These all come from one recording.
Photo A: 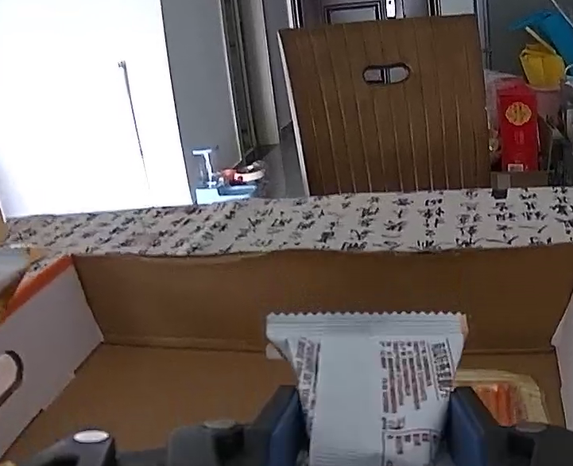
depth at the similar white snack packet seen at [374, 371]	13.0 centimetres
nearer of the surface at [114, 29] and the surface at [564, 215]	The surface at [564, 215]
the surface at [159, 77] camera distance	275.3 centimetres
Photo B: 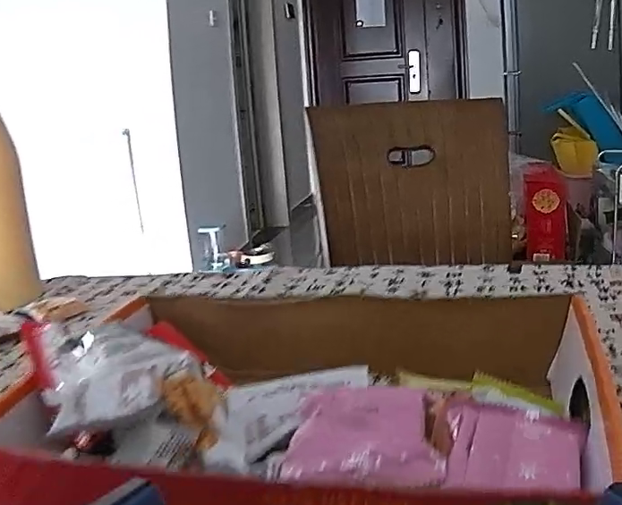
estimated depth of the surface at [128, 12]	280.9 centimetres
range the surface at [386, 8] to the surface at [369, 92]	65.8 centimetres
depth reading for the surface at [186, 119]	305.6 centimetres
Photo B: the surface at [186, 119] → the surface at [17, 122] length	87.2 centimetres
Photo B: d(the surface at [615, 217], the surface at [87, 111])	231.4 centimetres
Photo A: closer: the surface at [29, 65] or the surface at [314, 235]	The surface at [314, 235]
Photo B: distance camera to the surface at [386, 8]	471.9 centimetres
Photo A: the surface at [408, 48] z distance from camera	111.9 centimetres
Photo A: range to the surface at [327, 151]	114.0 centimetres
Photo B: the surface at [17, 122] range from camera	305.3 centimetres
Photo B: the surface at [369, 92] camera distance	489.2 centimetres
